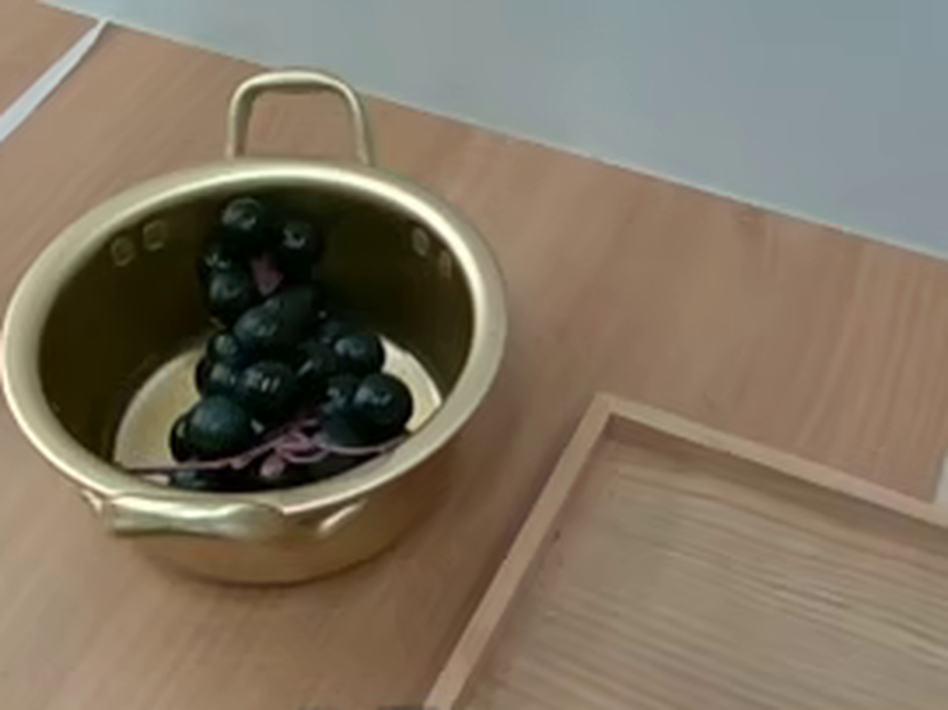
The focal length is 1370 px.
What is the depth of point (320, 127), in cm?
63.3
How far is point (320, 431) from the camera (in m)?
0.429
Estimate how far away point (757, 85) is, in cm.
55.6
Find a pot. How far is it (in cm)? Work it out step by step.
Location: (106, 323)
Edge pixels: (129, 193), (415, 523)
Span in pixels = sqrt((415 - 129)^2 + (523 - 193)^2) = 437 px
Actual span: about 16.0 cm
Depth = focal length * actual span / span in pixels = 1370 * 16.0 / 437 = 50.2 cm
